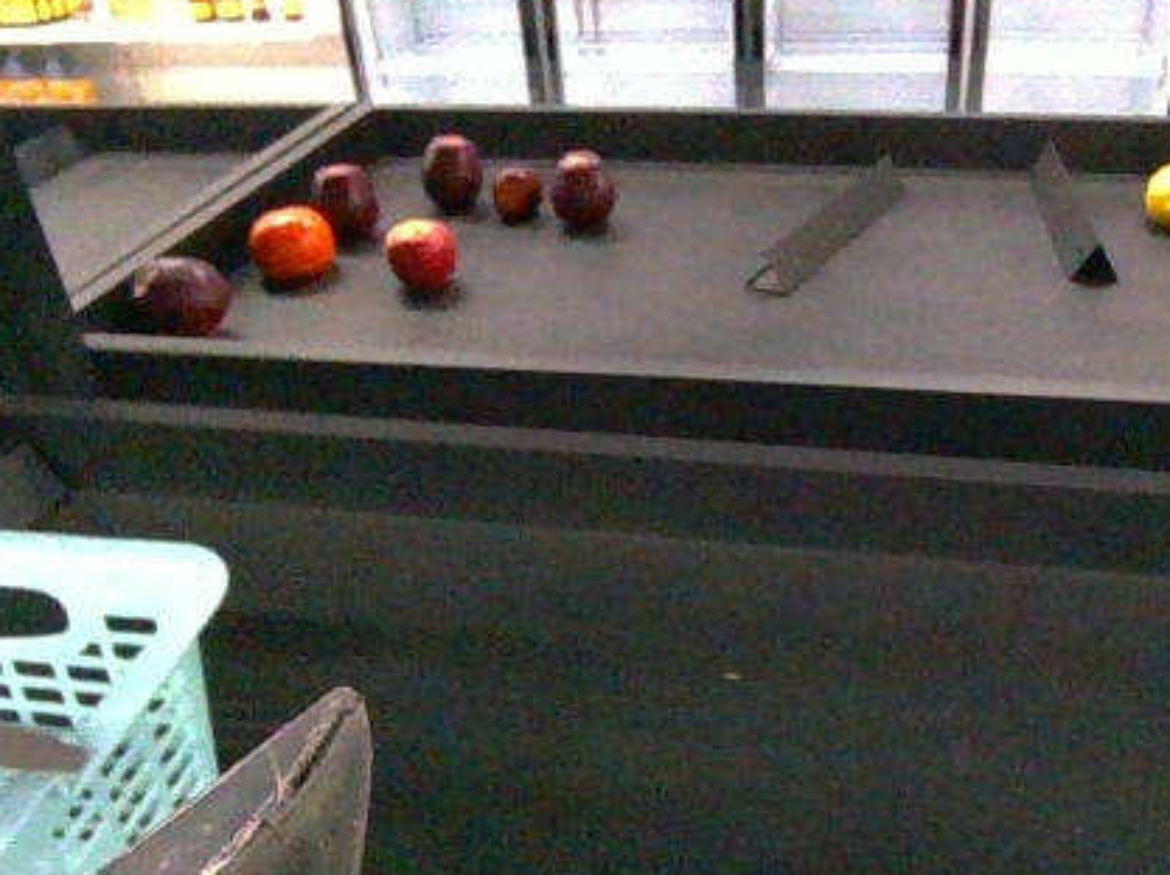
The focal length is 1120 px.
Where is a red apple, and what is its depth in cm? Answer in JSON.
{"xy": [419, 248], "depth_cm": 117.5}
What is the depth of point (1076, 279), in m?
1.19
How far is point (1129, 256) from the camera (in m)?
1.24
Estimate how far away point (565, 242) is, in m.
1.31
